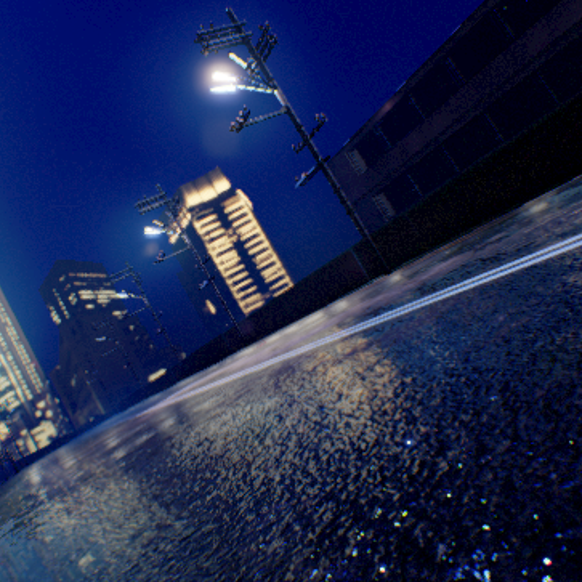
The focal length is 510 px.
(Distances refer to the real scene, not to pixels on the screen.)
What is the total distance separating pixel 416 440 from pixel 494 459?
36cm

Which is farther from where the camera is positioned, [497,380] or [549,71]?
[549,71]

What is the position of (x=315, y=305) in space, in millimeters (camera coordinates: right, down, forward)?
(830, 543, 20330)

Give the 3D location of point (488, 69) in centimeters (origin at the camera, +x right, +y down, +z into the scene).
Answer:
(800, -916, 2182)

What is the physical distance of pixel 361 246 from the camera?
16704 millimetres

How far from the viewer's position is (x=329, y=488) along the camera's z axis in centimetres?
149

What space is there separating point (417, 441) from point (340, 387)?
1350 mm

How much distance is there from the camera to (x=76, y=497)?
172 inches

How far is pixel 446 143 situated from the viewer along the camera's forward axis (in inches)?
1009

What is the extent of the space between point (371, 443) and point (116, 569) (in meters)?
1.01

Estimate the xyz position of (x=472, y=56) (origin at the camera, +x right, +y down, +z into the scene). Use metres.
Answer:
(7.69, -10.15, 22.78)

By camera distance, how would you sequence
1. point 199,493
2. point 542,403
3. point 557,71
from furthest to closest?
point 557,71
point 199,493
point 542,403

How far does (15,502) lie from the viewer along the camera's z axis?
8.12m

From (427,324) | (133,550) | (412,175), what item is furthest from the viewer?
(412,175)

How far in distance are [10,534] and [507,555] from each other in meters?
4.85

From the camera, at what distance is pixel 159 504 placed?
2.42 metres

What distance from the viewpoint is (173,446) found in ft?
13.7

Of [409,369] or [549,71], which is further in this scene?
[549,71]

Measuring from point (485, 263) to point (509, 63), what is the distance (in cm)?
1978

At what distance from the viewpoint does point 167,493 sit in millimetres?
2568

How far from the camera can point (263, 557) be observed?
1.27 m

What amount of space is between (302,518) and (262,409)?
2187 mm

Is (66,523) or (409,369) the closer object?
(409,369)
